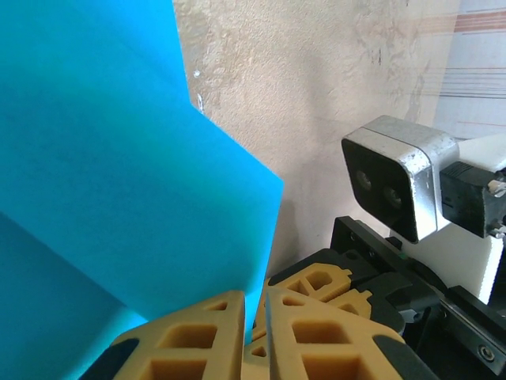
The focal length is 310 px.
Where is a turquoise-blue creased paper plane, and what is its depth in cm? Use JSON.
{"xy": [120, 177], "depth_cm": 7.1}
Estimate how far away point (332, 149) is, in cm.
19.1
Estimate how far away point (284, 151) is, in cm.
14.5
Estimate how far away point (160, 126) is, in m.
0.08
